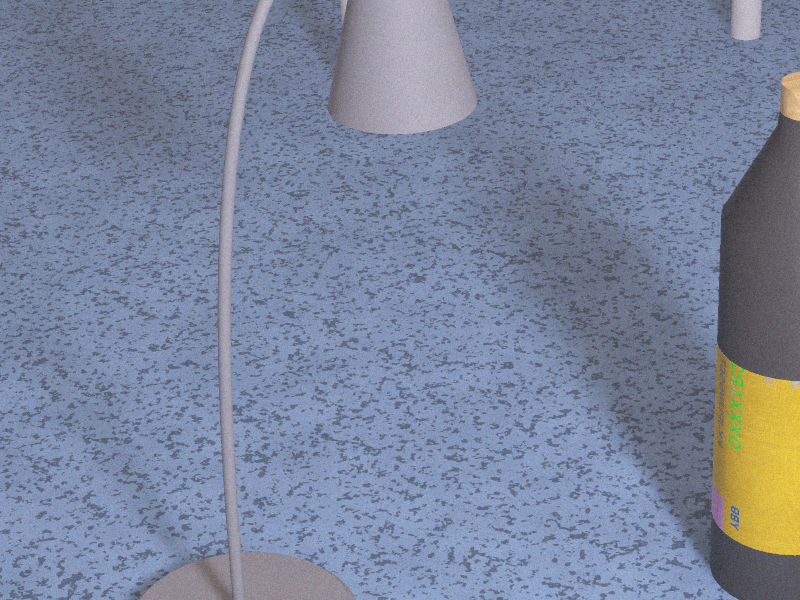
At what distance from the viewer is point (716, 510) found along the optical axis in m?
1.20

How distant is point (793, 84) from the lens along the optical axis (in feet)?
3.53

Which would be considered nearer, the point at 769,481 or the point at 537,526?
the point at 769,481

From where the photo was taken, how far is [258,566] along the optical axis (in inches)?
48.05

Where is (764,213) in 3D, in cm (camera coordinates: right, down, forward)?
(19.2, -4.6, 108.6)

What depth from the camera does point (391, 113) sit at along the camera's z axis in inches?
43.35

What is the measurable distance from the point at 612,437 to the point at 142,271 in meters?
0.43

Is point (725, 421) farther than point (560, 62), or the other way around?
point (560, 62)

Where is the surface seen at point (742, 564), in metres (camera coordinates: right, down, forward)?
(0.197, 0.152, 1.187)

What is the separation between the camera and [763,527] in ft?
3.83

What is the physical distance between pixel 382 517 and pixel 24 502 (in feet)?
0.76

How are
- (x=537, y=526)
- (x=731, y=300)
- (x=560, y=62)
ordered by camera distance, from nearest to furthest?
(x=731, y=300) → (x=537, y=526) → (x=560, y=62)

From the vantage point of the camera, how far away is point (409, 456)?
4.431 ft

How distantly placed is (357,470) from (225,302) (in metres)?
0.28

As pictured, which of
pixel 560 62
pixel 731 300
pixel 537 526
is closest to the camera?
pixel 731 300

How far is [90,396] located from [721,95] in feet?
2.29

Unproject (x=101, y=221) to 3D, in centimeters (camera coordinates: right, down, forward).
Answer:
(-24.3, -6.4, 167.9)

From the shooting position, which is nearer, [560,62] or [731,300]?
[731,300]

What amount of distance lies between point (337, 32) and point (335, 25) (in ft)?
0.06

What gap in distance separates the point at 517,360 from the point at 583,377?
0.170 ft

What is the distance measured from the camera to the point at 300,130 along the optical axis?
1821 millimetres

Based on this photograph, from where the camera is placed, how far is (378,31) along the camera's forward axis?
1.09 meters

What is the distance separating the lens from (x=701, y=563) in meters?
1.23
